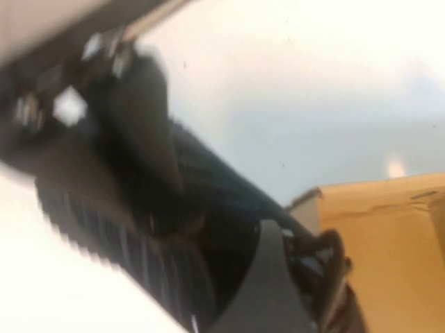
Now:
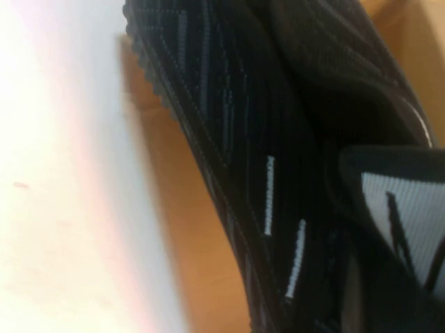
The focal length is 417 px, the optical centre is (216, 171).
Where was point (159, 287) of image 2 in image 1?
out of view
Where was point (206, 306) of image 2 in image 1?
out of view
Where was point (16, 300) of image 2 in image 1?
out of view
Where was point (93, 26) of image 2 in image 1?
[253, 144]
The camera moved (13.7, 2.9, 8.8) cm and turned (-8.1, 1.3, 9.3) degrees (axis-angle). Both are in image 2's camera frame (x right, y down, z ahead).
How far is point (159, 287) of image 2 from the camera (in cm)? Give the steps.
Same point in image 1: out of view, so can't triangulate
Depth: about 34.8 cm
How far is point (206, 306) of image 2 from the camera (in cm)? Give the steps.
Same point in image 1: out of view, so can't triangulate
Depth: about 35.2 cm
